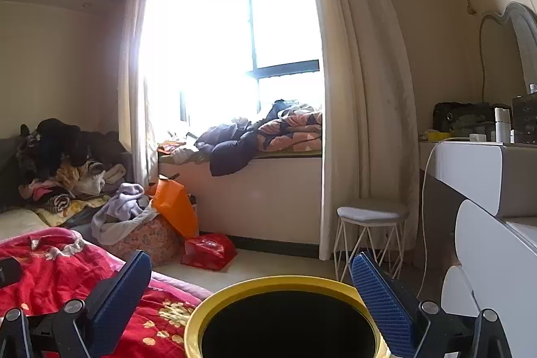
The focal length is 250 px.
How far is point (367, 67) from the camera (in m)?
1.08
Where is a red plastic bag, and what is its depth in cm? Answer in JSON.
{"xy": [209, 251], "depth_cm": 150.0}
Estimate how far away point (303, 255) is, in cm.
153.5
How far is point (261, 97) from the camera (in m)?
2.21
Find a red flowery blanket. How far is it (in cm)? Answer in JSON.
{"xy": [62, 267], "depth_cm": 39.9}
